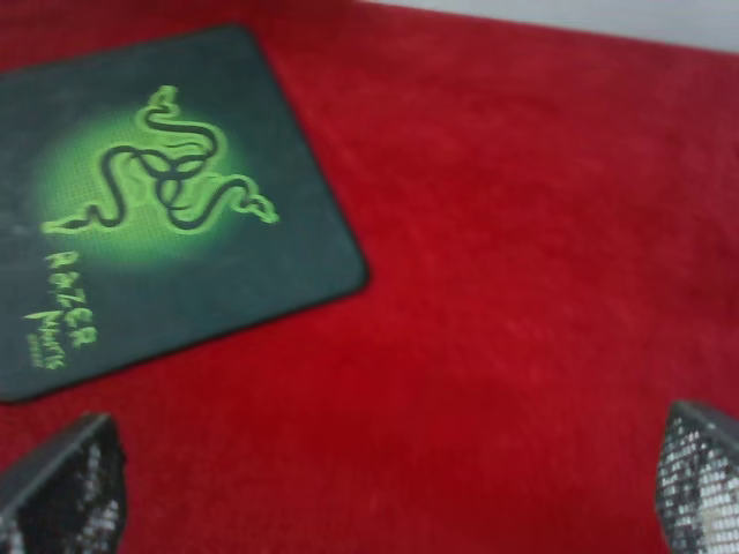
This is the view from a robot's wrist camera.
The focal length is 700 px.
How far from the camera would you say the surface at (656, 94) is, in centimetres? 57.8 centimetres
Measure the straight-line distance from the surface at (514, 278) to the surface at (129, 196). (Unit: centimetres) 27.4 centimetres
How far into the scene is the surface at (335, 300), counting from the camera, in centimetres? 46.8 centimetres
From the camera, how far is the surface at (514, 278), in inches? 19.0 inches
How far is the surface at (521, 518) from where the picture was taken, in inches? 15.9 inches
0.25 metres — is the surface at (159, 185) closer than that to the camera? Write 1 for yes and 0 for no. 0
